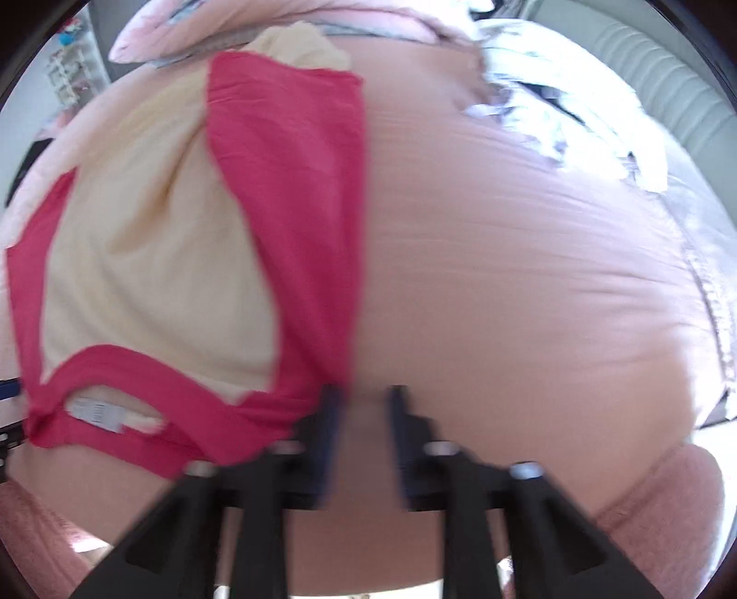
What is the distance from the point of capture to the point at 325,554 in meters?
0.111

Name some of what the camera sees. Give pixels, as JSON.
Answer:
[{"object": "shirt", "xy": [152, 259]}]

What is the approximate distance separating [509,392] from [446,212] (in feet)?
0.429

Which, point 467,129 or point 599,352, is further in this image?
point 467,129

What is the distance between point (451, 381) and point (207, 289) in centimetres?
13.9

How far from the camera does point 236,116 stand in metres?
0.152

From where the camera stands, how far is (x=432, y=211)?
191 millimetres

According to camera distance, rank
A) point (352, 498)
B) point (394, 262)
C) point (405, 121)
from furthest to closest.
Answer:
point (405, 121) → point (394, 262) → point (352, 498)

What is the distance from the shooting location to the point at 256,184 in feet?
0.448

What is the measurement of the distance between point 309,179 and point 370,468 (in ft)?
0.519

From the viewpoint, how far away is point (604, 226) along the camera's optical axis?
0.208 meters

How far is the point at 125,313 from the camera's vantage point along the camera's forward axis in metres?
0.133

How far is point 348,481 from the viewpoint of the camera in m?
0.128

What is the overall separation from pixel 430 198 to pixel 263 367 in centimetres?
16.4

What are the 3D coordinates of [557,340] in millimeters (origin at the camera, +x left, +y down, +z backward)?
(-129, 15, -162)

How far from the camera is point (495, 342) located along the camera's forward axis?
6.37 inches

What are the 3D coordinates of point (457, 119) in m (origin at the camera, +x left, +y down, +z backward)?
(-0.101, -0.221, -0.249)
